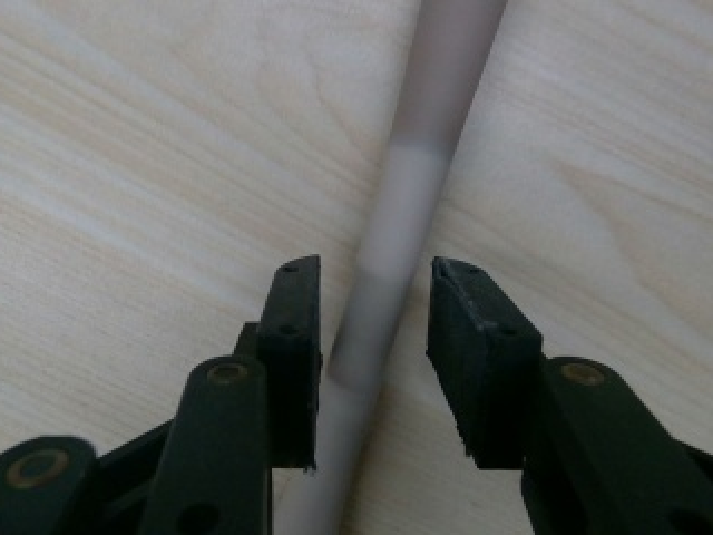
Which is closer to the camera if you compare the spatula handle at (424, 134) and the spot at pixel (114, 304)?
The spatula handle at (424, 134) is closest.
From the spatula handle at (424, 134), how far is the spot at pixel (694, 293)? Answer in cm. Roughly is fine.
~9 centimetres
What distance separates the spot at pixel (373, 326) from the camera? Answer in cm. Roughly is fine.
About 9 centimetres.
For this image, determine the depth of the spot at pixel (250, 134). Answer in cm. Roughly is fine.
Estimated at 12 centimetres.
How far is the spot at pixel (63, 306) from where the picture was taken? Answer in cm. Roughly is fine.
12 centimetres.
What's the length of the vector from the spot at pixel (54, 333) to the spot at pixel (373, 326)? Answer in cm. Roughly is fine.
Just about 8 centimetres.
